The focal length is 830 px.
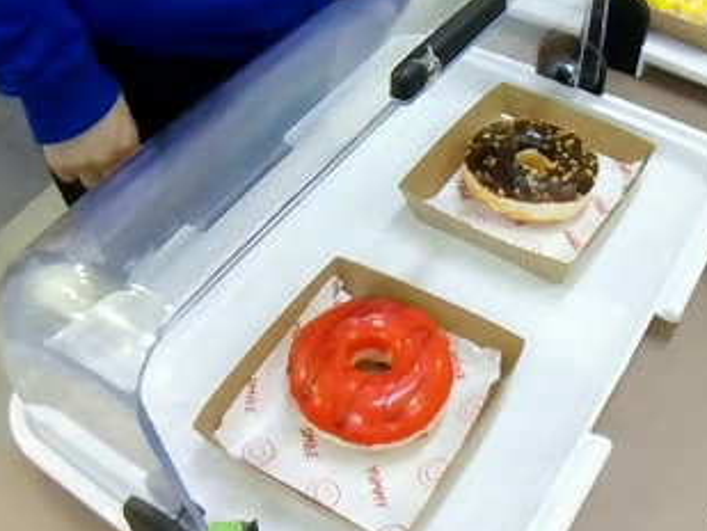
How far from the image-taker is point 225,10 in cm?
70.2

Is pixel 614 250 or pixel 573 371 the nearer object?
pixel 573 371

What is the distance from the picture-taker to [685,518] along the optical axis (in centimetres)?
41.4

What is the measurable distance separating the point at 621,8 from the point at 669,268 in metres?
0.246

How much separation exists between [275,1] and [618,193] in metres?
0.362

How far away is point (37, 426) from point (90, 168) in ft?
1.119

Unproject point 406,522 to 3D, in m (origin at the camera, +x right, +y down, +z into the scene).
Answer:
(0.026, 0.135, 0.421)

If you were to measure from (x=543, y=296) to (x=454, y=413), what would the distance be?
0.105 m

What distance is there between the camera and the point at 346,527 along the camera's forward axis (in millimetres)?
422

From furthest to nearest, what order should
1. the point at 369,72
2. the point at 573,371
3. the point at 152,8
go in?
the point at 152,8 → the point at 573,371 → the point at 369,72

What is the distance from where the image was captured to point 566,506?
0.397 m

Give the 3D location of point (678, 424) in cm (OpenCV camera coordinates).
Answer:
(18.8, 9.3, 45.2)

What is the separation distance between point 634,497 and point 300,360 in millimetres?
199

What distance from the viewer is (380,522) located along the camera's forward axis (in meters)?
0.422

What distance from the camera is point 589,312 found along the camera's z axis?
50.5 centimetres

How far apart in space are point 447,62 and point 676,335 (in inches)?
9.93

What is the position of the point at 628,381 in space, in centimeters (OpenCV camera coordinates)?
(16.4, 6.9, 47.5)

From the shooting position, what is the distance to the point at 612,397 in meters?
0.467

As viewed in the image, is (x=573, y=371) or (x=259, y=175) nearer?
(x=259, y=175)

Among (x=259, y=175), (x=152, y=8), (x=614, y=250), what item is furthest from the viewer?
(x=152, y=8)

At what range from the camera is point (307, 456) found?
44.7 cm

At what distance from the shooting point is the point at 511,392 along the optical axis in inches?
18.54

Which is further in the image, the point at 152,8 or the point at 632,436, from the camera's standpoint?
the point at 152,8
